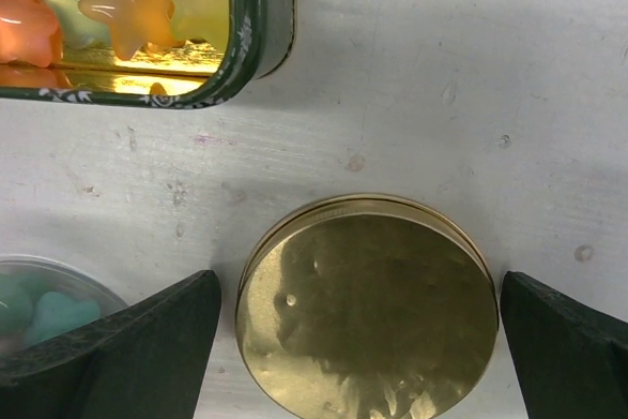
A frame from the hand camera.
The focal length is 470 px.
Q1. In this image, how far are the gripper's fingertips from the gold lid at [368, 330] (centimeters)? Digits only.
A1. 1.7

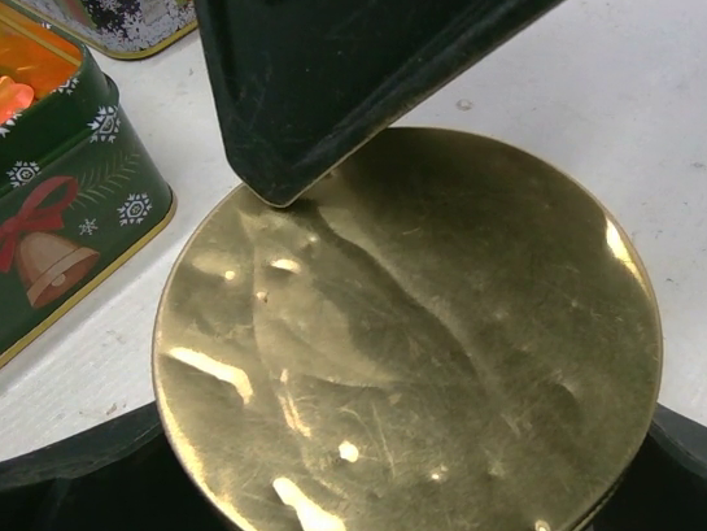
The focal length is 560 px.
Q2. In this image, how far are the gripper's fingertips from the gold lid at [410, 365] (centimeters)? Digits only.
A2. 6.5

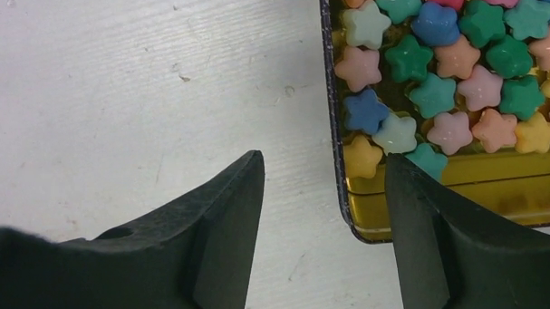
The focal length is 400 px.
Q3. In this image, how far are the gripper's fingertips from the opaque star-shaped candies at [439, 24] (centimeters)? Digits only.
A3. 8.9

